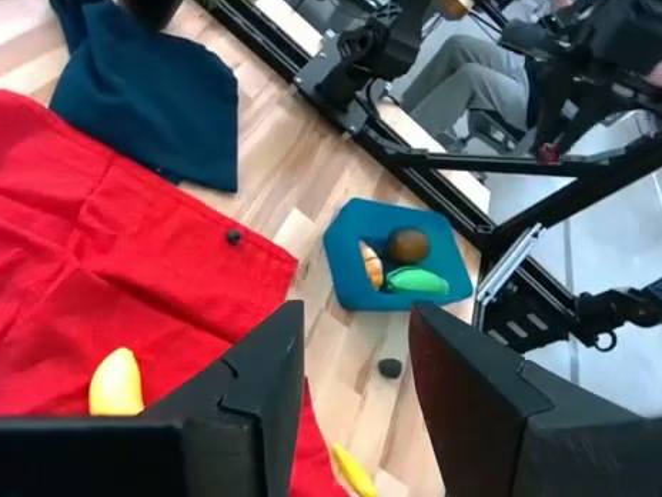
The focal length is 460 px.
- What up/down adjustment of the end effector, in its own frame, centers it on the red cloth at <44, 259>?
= down: 3.3 in
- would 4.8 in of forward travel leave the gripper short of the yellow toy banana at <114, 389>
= yes
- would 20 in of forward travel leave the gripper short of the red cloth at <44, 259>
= no
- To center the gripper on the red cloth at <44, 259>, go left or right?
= left
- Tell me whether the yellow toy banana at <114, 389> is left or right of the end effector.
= left
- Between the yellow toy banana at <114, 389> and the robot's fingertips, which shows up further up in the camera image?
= the robot's fingertips
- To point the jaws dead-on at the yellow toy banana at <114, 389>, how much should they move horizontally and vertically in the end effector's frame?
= left: 6.6 in, down: 6.5 in
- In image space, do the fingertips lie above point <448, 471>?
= yes
